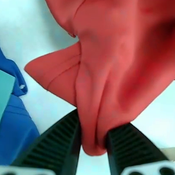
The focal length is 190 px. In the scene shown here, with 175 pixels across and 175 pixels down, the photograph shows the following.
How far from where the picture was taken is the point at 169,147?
0.25 meters

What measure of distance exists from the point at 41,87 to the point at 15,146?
7.2cm

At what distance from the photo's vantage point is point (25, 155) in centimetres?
8.8

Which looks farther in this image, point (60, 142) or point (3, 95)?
point (3, 95)

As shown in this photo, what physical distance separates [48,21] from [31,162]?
0.15 metres

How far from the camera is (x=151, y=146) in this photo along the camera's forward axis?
0.301ft

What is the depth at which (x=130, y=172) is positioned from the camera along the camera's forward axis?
7.5 centimetres

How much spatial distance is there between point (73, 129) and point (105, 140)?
0.02m

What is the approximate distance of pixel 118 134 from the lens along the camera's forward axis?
107 millimetres

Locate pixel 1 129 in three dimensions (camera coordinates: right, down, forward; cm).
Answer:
(-8.9, 4.3, 21.1)

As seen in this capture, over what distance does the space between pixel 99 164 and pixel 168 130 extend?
0.11 metres

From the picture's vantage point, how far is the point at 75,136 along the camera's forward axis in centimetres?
10.7

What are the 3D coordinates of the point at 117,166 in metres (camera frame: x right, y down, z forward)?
(0.013, 0.034, 0.084)

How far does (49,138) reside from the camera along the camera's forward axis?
10.1 centimetres

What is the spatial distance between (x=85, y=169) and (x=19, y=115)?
0.12 m

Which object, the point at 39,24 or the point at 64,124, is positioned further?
the point at 39,24

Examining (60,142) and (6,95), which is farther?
(6,95)

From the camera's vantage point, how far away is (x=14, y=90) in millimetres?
221

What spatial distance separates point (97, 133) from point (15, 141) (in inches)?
5.60

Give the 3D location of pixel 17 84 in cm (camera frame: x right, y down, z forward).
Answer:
(-7.7, -0.4, 22.0)

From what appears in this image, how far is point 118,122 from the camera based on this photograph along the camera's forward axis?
113mm
